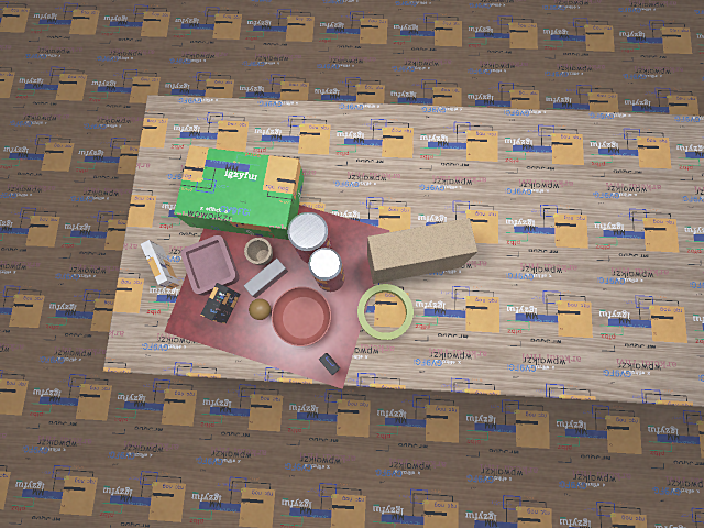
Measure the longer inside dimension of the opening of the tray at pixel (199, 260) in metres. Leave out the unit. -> 0.07
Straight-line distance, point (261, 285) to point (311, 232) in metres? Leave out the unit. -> 0.15
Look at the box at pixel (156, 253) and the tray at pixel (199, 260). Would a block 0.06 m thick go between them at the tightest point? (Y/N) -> N
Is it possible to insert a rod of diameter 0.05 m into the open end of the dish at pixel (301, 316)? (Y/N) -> Y
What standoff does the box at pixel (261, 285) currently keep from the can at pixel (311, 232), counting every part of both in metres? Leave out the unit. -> 0.03
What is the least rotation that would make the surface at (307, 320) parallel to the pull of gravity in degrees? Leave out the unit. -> 90
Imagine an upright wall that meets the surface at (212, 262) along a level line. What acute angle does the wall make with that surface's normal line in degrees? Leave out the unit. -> 0
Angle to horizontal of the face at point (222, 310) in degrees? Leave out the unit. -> 89
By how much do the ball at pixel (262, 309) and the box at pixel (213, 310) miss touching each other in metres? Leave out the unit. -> 0.03
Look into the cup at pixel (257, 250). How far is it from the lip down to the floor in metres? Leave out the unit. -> 0.04
